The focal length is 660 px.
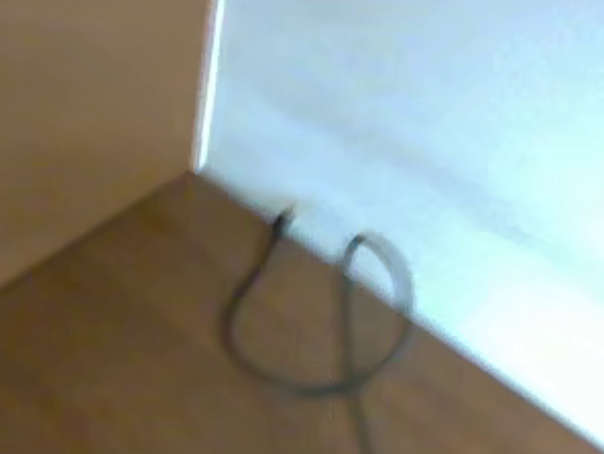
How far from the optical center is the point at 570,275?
473 mm

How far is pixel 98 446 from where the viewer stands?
1.414 ft

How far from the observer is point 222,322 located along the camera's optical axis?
527 millimetres

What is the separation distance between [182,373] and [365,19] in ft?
0.943

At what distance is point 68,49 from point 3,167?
9.0cm

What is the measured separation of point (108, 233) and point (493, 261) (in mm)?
320

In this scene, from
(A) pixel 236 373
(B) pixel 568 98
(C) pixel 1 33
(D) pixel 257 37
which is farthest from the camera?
(D) pixel 257 37

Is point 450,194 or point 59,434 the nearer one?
point 59,434

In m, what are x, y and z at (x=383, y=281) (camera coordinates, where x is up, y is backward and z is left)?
(-0.049, -0.585, -0.072)

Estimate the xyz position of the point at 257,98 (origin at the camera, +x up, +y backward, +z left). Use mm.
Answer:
(108, -569, 38)

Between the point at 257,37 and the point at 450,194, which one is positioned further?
the point at 257,37

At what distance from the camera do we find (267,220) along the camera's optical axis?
621mm

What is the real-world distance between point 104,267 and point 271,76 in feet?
0.682

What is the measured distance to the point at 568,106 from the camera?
42.0 cm

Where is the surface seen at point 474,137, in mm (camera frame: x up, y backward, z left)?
(62, -467, -120)

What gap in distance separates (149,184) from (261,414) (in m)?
0.243

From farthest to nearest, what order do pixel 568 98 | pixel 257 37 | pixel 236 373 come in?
pixel 257 37 → pixel 236 373 → pixel 568 98

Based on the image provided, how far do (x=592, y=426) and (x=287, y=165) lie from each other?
332 mm

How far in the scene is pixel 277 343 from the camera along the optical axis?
0.524m

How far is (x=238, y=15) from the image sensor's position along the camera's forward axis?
53.9cm

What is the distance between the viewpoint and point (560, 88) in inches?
16.41

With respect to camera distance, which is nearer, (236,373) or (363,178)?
(236,373)

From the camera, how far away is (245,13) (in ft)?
1.754
